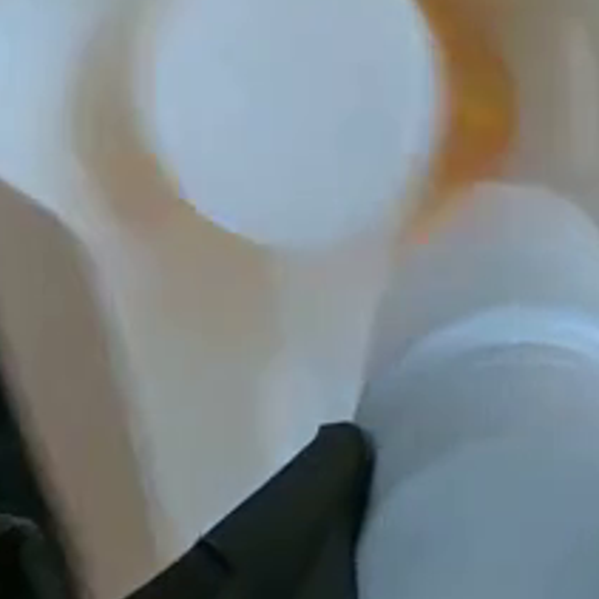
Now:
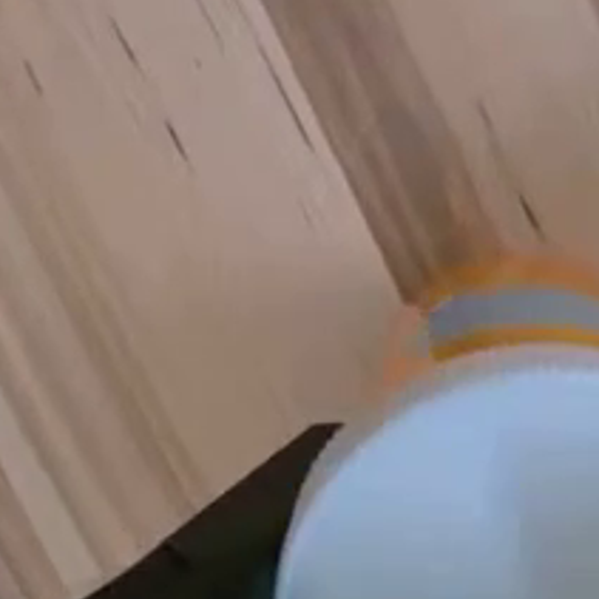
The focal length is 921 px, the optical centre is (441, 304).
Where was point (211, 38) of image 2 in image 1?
out of view
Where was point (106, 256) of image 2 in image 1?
out of view
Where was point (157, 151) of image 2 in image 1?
out of view
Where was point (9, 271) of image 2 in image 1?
out of view
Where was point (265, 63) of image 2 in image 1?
out of view
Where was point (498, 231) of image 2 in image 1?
out of view
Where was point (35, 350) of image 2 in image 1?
out of view
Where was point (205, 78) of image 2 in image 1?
out of view
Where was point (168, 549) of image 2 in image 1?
on the gripper
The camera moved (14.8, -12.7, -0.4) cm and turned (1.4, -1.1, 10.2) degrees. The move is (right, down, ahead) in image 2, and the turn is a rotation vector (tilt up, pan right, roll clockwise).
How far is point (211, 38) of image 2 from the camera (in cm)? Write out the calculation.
Match in image 1: out of view, so can't triangulate
Estimated depth ≈ 14.2 cm
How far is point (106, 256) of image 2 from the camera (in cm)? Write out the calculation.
Match in image 1: out of view, so can't triangulate
Estimated depth ≈ 15.6 cm
